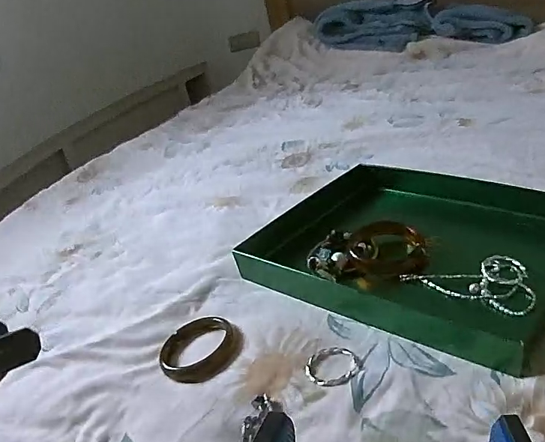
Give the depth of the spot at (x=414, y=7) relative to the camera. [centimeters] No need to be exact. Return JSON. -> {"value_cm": 145}
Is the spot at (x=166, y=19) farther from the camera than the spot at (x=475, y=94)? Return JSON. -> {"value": true}
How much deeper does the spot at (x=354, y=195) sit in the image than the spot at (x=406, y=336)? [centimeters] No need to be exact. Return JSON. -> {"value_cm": 24}
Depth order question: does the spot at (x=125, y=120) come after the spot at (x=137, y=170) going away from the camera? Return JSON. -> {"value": true}
